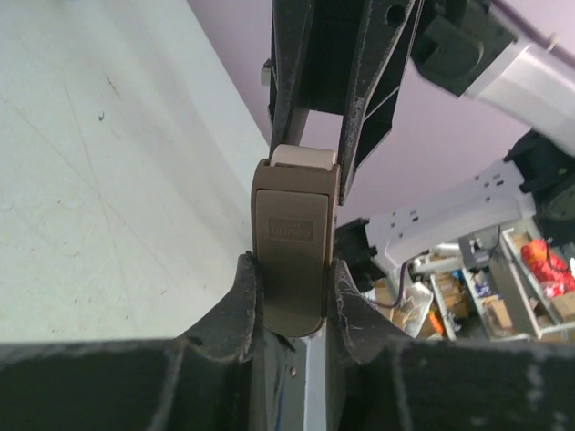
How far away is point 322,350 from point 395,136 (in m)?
0.43

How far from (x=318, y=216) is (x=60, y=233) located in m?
0.21

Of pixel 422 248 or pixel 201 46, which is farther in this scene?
pixel 201 46

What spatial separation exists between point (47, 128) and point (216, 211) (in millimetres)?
211

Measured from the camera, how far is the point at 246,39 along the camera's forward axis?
2.229 feet

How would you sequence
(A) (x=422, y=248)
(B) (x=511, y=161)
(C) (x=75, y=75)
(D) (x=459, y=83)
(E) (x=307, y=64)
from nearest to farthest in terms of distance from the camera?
(E) (x=307, y=64) → (D) (x=459, y=83) → (C) (x=75, y=75) → (B) (x=511, y=161) → (A) (x=422, y=248)

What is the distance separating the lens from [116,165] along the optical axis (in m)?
0.34

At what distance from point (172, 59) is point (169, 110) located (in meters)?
0.09

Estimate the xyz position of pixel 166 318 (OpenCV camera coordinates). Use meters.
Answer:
(-0.101, 0.086, 0.330)

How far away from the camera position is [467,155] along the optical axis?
783 mm

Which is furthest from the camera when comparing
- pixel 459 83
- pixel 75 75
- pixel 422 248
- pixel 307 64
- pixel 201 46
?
pixel 201 46

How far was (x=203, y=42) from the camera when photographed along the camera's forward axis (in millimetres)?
614

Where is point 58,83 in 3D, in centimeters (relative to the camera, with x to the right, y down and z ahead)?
(-17.7, -10.3, 31.0)

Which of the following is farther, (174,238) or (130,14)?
(130,14)

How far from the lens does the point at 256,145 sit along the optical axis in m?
0.68

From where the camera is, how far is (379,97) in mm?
187

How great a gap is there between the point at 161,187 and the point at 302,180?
29.5 centimetres

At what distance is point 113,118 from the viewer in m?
0.36

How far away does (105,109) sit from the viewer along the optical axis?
0.35 m

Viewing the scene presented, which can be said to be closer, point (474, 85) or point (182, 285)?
point (474, 85)

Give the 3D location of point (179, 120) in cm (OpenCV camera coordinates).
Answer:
(-12.6, -11.0, 46.1)

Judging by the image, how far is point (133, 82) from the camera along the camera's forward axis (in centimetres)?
40.3

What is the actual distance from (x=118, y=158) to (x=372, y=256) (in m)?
0.31
